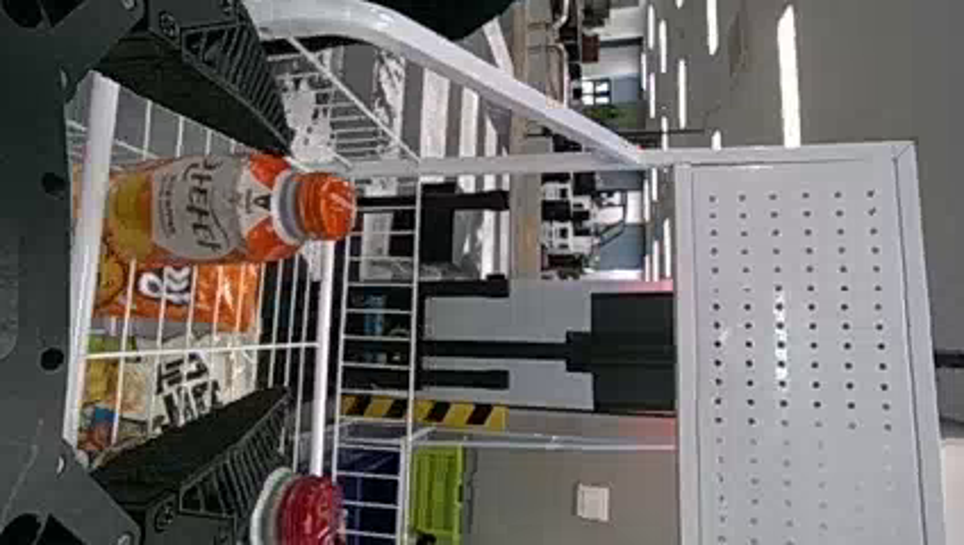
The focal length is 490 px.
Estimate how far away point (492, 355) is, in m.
1.376
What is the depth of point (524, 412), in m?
2.061
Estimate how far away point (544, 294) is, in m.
2.090
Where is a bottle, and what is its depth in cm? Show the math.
Pixel: (210, 210)
Endpoints: (104, 214), (354, 204)
Apparent size = sqrt((354 - 104)**2 + (214 - 204)**2) = 250 px
Physical size ~ 13.6 cm
Distance = focal length * physical size / apparent size = 490 * 13.6 / 250 = 26.7 cm
